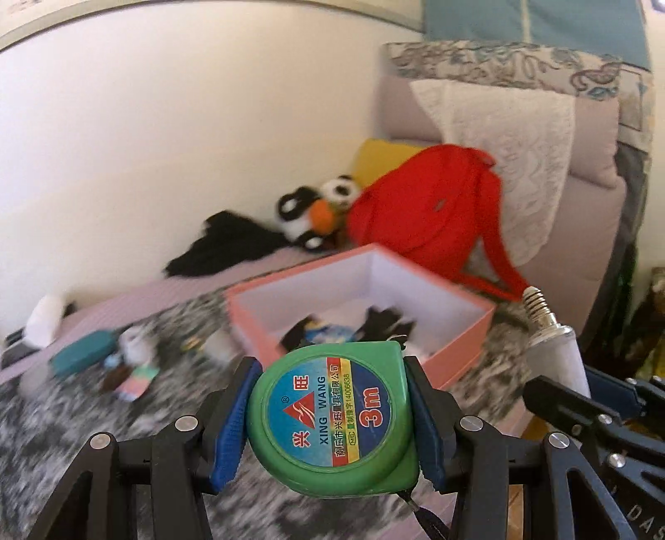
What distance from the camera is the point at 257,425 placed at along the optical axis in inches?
3.17

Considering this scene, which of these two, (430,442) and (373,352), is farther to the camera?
(373,352)

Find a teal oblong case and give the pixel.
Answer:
(83, 353)

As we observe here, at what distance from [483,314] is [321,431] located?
44.2 cm

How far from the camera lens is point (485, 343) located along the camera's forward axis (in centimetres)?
49.0

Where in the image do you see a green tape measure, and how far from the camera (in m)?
(332,420), 0.080 m

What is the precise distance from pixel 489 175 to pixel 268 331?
66.0cm

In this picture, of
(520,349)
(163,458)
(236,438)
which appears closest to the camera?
(163,458)

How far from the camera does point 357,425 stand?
7.8 cm

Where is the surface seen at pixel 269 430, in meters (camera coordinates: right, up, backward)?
(-0.020, -0.053, -0.079)

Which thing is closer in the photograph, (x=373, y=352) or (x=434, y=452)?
(x=434, y=452)

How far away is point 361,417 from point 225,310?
58.9 centimetres

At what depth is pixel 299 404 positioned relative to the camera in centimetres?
8.5

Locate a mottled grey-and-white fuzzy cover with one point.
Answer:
(174, 398)

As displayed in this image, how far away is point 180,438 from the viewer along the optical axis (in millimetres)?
59

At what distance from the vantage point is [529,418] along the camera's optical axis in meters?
0.31

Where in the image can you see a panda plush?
(320, 212)

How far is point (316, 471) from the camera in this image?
2.67 inches

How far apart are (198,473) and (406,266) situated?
552 millimetres

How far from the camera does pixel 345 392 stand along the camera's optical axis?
0.09 meters

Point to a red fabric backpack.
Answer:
(428,207)

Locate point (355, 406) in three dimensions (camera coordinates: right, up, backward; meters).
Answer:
(0.010, -0.045, -0.083)
